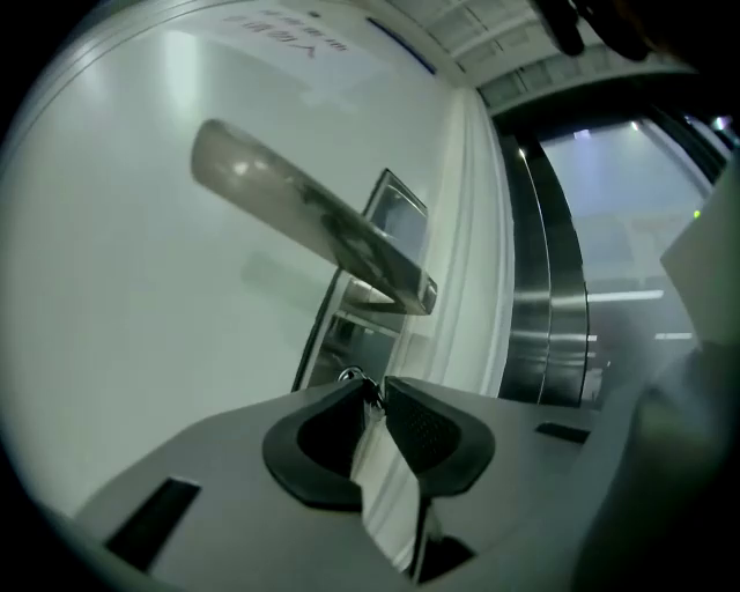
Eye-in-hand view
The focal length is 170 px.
Query: camera to the lever handle at x=308, y=213 distance pls
Result: Around 5.3cm.
Query: From where the camera stands, is the point at x=445, y=302 or the point at x=414, y=449 closer?
Result: The point at x=414, y=449.
Query: Is the lock plate at x=374, y=272 less than 6cm from the camera?
Result: No.
Query: Need depth of the point at x=504, y=274 from the camera.
Result: Around 19.5cm.
Query: Can you measure the point at x=414, y=449 to the lever handle at x=308, y=213?
Result: Around 12.0cm.
Query: Estimate the true distance between the lock plate at x=374, y=272 and the point at x=256, y=310.
Result: Around 7.8cm.
Query: For this image, determine the depth of the point at x=376, y=201.
Result: Around 14.7cm.
Query: From this vantage point, how far off is the point at x=486, y=319?
Result: Around 17.1cm.
